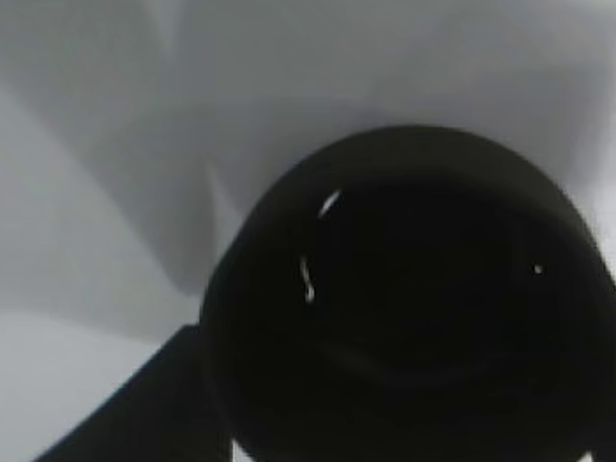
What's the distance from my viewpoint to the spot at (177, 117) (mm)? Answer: 143mm.
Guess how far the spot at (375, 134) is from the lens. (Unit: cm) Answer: 14.0cm.
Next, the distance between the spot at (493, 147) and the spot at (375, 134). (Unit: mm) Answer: 19mm.
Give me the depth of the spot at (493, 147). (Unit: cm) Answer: 13.8cm.
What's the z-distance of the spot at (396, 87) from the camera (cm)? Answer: 13.6cm.
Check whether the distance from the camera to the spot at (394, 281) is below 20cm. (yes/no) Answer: Yes.
